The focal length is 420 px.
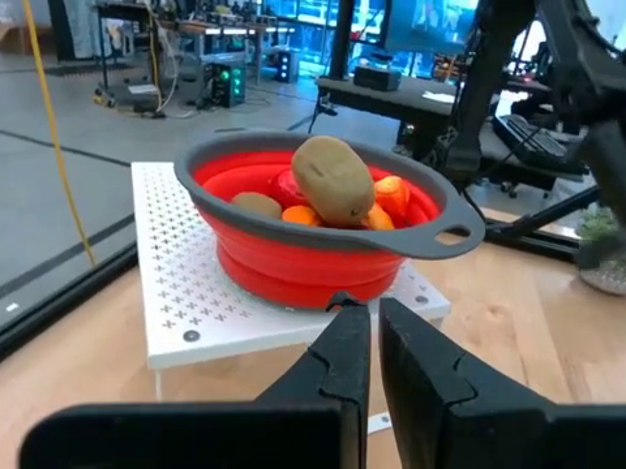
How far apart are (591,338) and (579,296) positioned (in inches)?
4.23

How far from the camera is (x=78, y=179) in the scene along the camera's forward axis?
2752mm

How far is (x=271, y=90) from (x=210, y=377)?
5778mm

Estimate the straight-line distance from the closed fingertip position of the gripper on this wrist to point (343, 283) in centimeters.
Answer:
15.4

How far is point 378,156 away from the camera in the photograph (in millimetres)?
376

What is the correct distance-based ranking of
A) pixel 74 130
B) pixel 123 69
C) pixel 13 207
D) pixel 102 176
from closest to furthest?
pixel 13 207 → pixel 102 176 → pixel 74 130 → pixel 123 69

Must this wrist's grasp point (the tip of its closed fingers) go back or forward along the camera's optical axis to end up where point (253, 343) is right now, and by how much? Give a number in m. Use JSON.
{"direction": "forward", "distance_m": 0.154}

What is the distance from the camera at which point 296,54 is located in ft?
18.97

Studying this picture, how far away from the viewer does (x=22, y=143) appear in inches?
124.05

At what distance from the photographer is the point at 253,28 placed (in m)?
5.25

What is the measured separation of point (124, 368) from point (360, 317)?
1.220ft

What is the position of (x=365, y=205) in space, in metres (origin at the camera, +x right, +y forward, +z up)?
(0.036, 0.287, 0.020)

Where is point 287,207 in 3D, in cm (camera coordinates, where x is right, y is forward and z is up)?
(-2.0, 33.8, 2.1)

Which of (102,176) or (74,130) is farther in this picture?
(74,130)

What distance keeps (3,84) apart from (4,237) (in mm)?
3408

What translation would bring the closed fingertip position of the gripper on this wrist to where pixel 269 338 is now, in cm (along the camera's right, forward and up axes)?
(-4.2, 15.7, -4.5)

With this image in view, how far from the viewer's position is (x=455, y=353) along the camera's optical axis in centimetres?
7.3

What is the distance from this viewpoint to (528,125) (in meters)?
1.28

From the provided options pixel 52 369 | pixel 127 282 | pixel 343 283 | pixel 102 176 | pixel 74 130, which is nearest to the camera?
pixel 343 283

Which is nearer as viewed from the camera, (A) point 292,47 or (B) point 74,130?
(B) point 74,130

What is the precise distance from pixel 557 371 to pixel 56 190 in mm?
2797

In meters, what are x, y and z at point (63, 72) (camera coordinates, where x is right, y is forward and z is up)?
(-3.123, 5.402, 2.034)

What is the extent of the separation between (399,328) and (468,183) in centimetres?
72.2

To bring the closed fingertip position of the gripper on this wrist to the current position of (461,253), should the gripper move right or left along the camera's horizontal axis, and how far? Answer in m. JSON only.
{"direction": "right", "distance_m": 0.066}

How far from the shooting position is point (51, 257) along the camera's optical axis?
1.98 metres

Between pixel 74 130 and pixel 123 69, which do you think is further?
pixel 123 69

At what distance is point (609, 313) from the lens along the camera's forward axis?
59.0 centimetres
